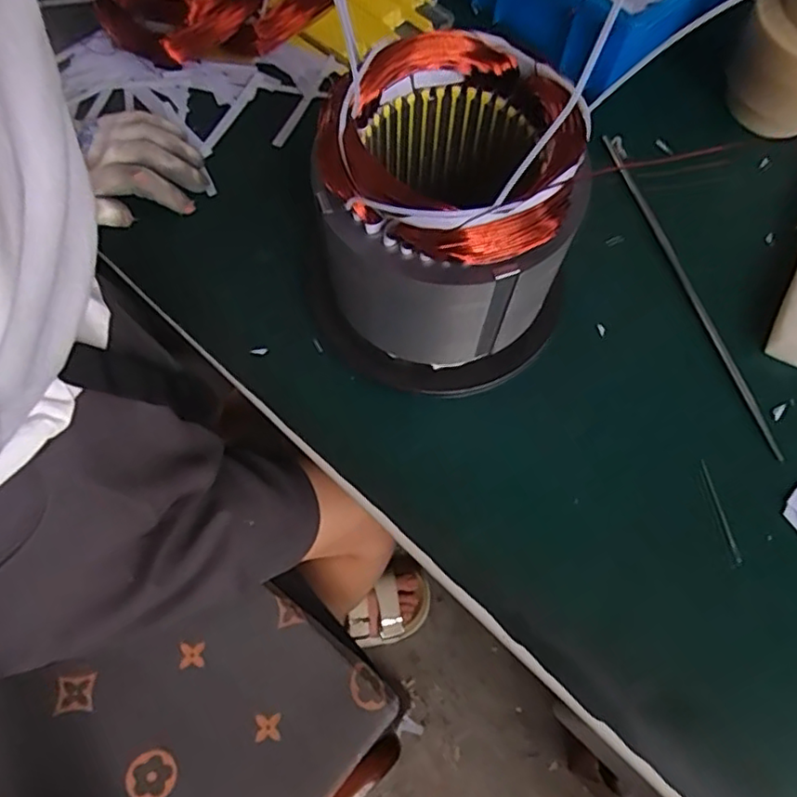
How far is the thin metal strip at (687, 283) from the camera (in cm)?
48.5
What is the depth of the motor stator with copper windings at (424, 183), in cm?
39.3
